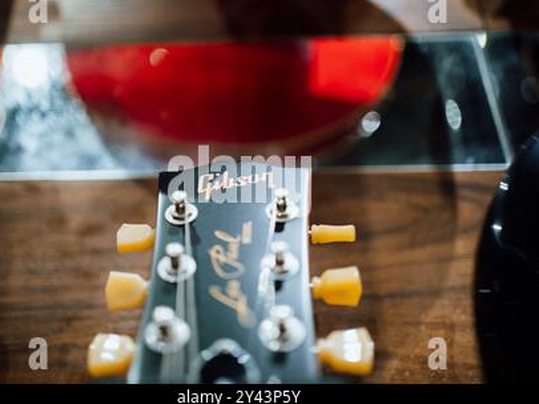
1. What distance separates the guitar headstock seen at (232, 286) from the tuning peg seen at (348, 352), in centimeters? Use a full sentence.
distance from the guitar headstock seen at (232, 286) to the tuning peg seen at (348, 352) is roughly 6.1 cm
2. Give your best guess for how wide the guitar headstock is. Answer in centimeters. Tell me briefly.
The width of the guitar headstock is 13.0 cm.
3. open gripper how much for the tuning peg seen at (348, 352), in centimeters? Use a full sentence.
The true width of the tuning peg seen at (348, 352) is 2.0 cm.
